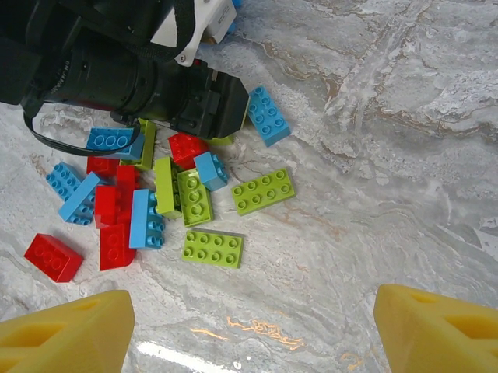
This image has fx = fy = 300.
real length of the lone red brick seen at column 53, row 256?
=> 0.068 m
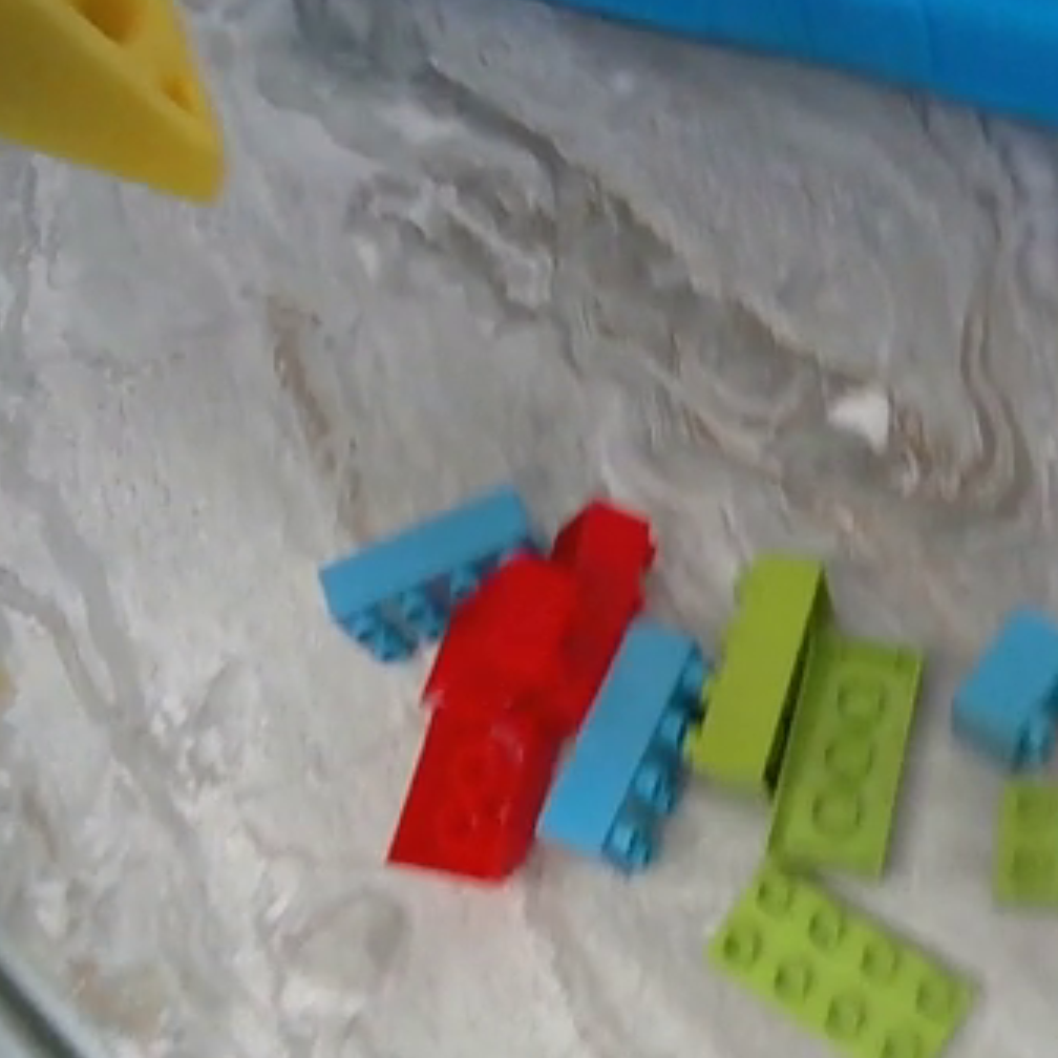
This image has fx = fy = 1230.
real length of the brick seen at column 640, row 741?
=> 0.065 m
